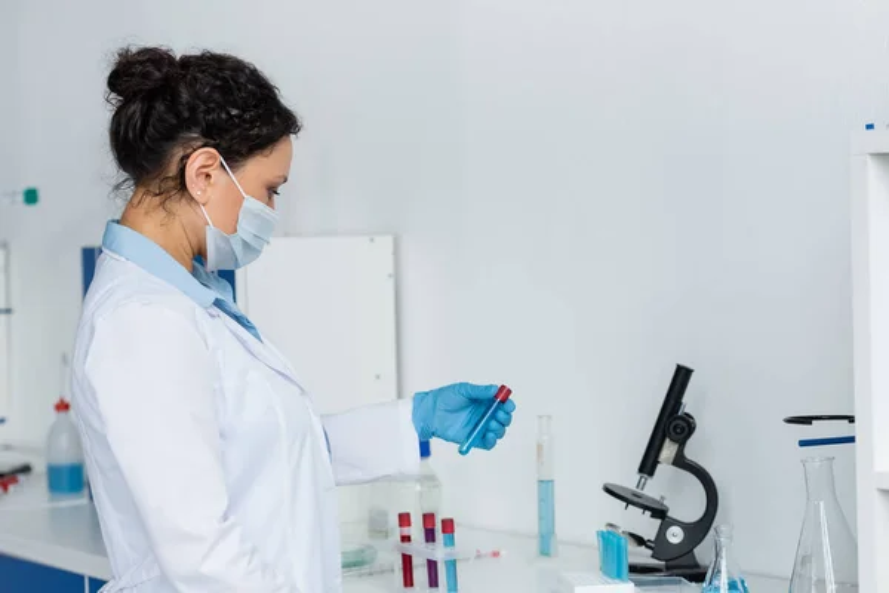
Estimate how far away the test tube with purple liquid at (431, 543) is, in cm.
187.1
